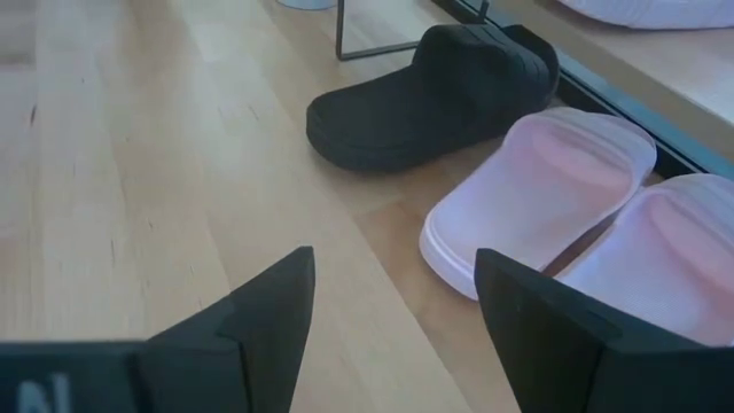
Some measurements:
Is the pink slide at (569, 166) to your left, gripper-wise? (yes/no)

no

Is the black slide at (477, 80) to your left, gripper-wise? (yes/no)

no

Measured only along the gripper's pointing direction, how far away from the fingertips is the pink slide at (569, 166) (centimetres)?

around 19.5 centimetres

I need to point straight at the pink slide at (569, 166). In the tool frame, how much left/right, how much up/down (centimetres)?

right by 15.5 centimetres / down by 2.1 centimetres

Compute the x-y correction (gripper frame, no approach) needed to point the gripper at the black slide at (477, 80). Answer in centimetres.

right by 9.3 centimetres / up by 4.3 centimetres

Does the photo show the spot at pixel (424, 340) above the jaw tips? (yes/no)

no

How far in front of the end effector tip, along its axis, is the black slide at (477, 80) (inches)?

around 10.4 inches

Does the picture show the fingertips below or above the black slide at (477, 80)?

below

